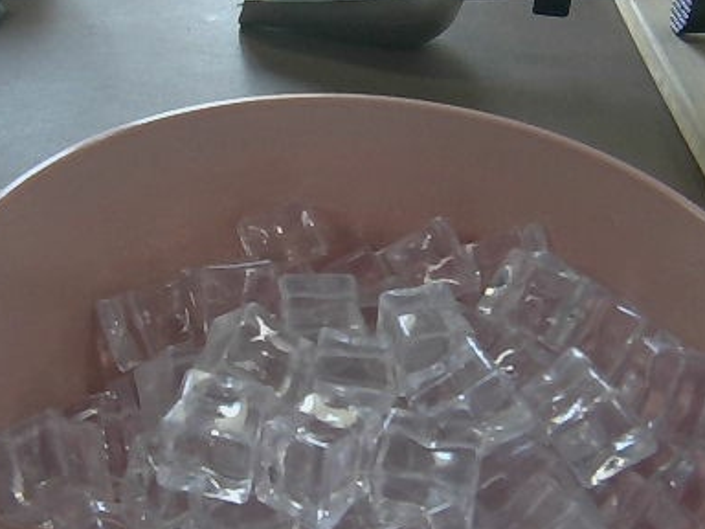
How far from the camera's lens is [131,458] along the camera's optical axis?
212mm

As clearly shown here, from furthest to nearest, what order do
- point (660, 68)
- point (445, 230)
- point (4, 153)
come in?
point (660, 68) > point (4, 153) > point (445, 230)

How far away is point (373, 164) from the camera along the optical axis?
294 mm

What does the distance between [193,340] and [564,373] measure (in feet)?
0.36

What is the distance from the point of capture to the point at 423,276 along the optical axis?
27.7 centimetres

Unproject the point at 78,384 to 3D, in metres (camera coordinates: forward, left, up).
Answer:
(0.254, 0.083, -0.036)

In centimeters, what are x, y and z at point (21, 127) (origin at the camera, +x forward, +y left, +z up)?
(43.9, 17.3, 7.2)

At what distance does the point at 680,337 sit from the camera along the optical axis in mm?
249

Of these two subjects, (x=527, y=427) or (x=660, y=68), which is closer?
(x=527, y=427)

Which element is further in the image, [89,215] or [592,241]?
[592,241]

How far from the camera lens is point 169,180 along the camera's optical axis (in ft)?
0.90

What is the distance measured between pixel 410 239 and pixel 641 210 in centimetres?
7.2

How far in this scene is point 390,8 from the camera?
517 millimetres

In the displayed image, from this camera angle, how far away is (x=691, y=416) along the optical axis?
0.740 ft

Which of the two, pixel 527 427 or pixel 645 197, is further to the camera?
pixel 645 197

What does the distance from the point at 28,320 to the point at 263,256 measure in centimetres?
7.9

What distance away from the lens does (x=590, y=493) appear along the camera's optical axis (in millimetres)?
210

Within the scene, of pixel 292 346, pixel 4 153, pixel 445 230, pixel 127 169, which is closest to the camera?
pixel 292 346

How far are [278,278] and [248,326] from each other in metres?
0.03

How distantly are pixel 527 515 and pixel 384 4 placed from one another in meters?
0.38

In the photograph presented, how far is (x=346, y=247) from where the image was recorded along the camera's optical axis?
0.30 meters

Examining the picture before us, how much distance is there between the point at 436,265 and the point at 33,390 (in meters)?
0.13

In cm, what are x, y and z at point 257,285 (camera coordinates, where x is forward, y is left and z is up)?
(26.9, 3.0, -0.7)
